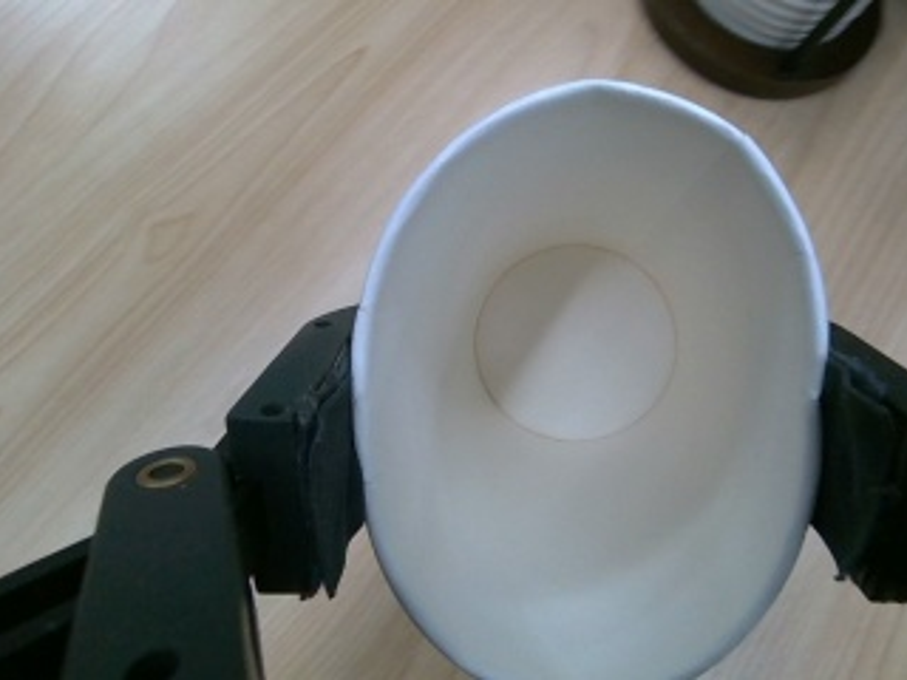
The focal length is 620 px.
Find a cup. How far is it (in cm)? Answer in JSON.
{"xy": [585, 383], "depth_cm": 15.8}
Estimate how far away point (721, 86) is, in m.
0.254
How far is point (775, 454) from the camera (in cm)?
9.1
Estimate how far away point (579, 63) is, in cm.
24.8
